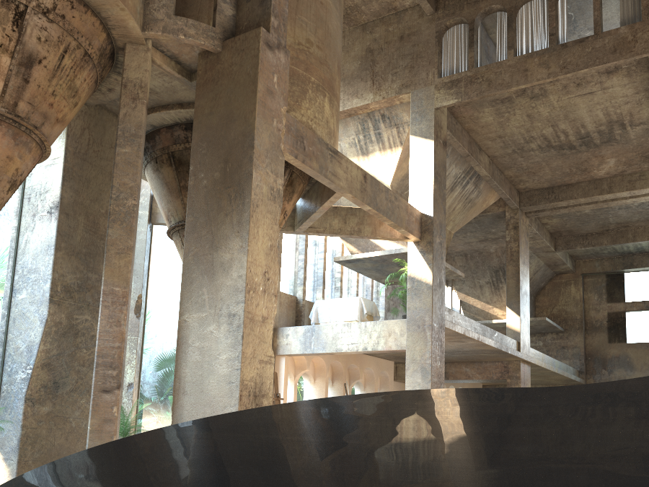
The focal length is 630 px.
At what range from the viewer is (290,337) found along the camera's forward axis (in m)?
15.9

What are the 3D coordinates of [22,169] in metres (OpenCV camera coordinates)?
(-3.73, -0.90, 8.07)

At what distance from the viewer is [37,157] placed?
8292 millimetres

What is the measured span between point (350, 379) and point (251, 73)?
12.7 metres

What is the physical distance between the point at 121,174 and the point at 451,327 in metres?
8.74

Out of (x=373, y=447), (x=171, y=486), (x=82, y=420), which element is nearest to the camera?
(x=171, y=486)

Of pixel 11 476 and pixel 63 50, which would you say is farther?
pixel 11 476

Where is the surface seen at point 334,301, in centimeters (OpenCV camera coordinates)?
(25, 149, 1631)

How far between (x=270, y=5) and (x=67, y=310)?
518 centimetres

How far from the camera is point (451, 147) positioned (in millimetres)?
17690

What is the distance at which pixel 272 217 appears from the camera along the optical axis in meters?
8.15

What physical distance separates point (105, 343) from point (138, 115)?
2.97 meters

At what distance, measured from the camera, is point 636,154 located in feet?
59.3

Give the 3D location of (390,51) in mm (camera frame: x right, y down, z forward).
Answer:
(1601, -4586, 16095)

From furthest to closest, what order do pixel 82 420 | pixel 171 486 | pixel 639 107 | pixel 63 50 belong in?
1. pixel 639 107
2. pixel 82 420
3. pixel 63 50
4. pixel 171 486

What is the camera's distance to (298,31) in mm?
11258

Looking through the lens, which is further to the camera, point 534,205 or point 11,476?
point 534,205

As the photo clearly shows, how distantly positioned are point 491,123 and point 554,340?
14.7 m

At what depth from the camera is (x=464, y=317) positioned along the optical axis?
1592 cm

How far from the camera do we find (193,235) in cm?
824

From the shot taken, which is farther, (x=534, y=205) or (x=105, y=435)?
(x=534, y=205)

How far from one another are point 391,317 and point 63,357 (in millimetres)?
14288

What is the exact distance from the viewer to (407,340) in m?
13.7
